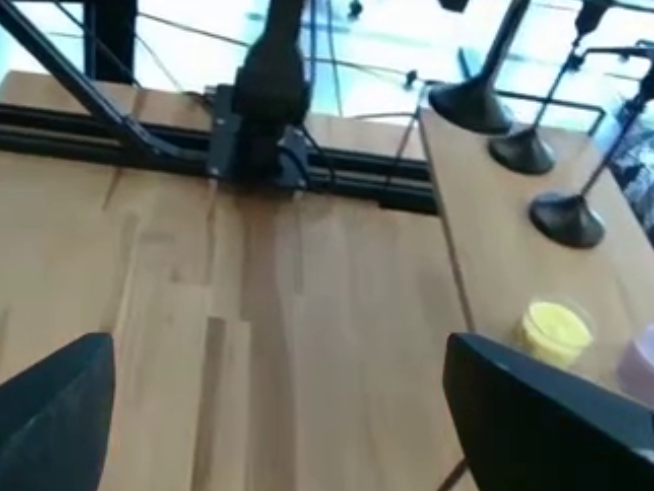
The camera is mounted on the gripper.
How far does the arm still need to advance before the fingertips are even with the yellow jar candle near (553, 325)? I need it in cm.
32.9 centimeters
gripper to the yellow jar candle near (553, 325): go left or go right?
Right
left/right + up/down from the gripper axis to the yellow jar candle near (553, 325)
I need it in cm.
22.4 centimeters right and 16.7 centimeters down
